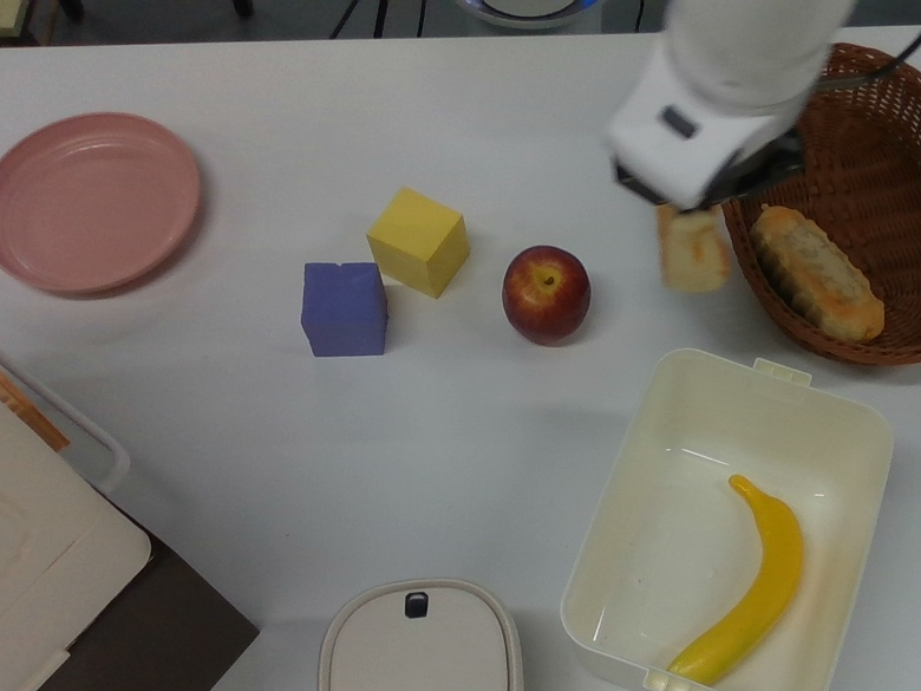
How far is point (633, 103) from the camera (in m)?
0.565
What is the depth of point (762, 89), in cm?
53.9
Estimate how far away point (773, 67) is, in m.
0.524
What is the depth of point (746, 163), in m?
0.634
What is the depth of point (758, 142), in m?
0.584
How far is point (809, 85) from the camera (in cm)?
55.4
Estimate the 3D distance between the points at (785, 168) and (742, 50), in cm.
20.2
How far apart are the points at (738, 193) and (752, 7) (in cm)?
25.9
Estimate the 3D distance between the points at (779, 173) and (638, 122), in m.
0.172
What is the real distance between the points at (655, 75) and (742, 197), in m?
0.186
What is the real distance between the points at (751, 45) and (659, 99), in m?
0.075
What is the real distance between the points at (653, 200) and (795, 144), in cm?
10.2
